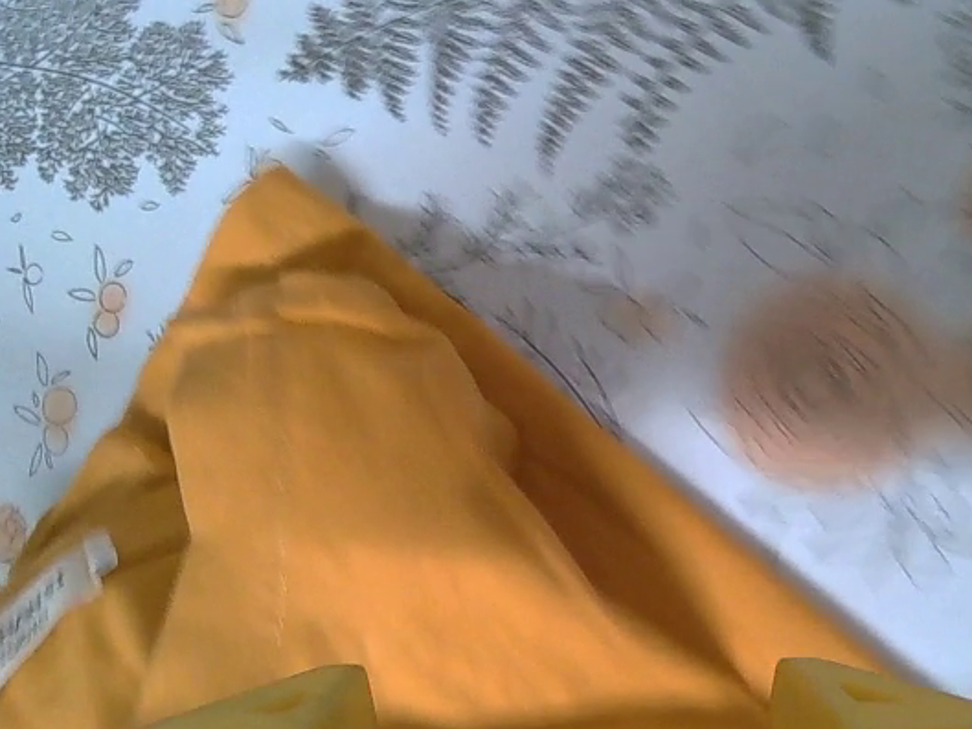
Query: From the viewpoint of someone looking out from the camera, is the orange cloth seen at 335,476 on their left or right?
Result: left
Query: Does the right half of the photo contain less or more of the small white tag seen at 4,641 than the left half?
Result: less
